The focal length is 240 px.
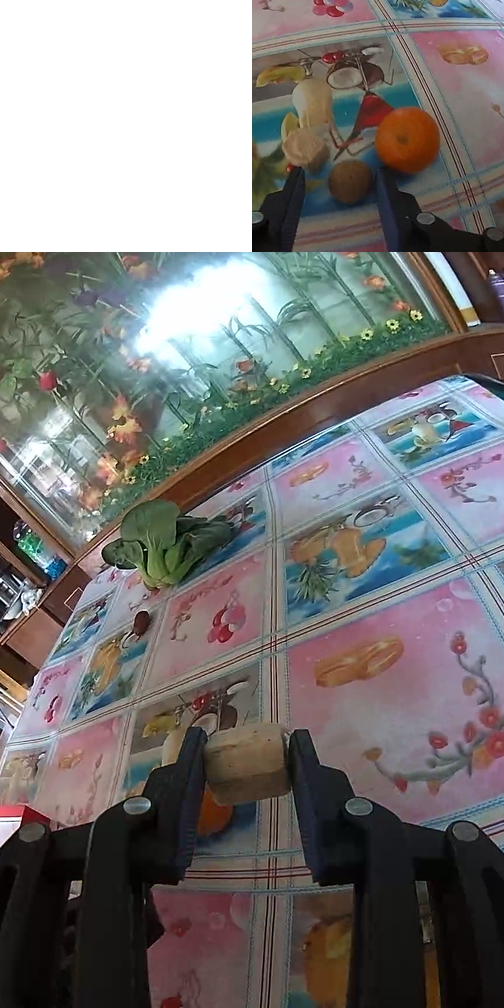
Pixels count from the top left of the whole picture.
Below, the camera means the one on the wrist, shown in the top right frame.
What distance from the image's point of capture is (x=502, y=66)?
19.7cm

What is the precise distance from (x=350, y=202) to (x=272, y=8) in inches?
7.87

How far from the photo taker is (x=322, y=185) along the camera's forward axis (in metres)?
0.127

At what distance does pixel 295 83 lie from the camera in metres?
0.158

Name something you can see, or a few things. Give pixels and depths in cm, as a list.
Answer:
- brown round fruit [350,181]: 11.4 cm

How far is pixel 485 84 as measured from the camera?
18.1cm

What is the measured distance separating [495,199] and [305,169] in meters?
0.120

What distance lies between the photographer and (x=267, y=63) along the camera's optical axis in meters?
0.164

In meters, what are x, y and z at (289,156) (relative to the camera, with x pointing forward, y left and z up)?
(0.119, 0.047, -0.017)

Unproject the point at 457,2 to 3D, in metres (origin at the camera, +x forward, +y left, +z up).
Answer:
(0.245, -0.101, 0.144)

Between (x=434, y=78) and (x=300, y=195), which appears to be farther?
(x=434, y=78)

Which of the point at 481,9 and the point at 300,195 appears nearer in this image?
the point at 300,195

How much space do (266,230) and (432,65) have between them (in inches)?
6.40

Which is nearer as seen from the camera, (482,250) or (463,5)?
(482,250)

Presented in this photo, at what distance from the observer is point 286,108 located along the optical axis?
0.484 feet

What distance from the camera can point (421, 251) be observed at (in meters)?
0.074

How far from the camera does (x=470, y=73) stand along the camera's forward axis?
0.185 m
